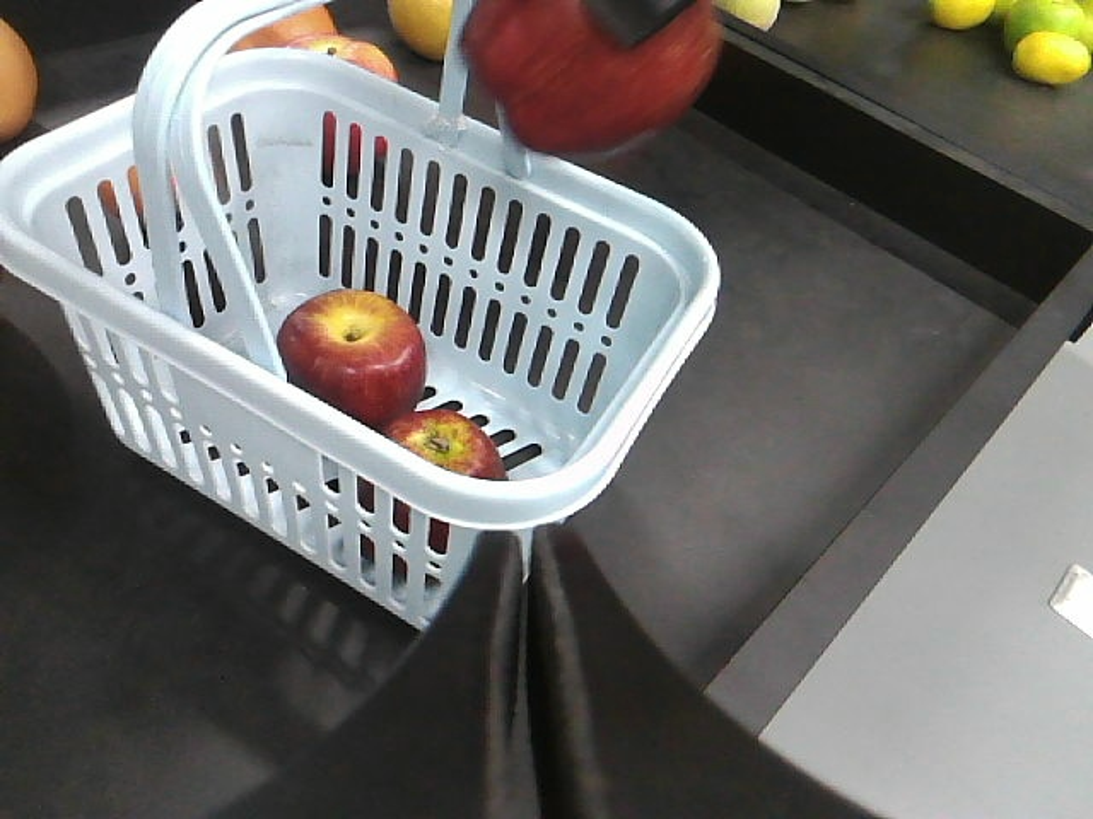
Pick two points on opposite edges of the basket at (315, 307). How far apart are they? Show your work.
Actual size ≈ 21.7 cm
Endpoints: (184, 482), (462, 114)
Apparent size = sqrt((462 - 184)^2 + (482 - 114)^2) = 461 px
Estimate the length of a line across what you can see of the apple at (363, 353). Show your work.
Actual size ≈ 7.3 cm
Endpoints: (291, 313), (422, 387)
Apparent size = sqrt((422 - 291)^2 + (387 - 313)^2) = 150 px
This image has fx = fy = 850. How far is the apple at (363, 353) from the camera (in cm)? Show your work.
Depth = focal length * actual size / apparent size = 850 * 7.3 / 150 = 41.4 cm
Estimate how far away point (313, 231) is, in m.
0.49
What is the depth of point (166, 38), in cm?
24.7
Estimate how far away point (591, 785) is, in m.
0.06
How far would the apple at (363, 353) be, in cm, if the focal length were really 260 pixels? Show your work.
Depth = focal length * actual size / apparent size = 260 * 7.3 / 150 = 12.7 cm
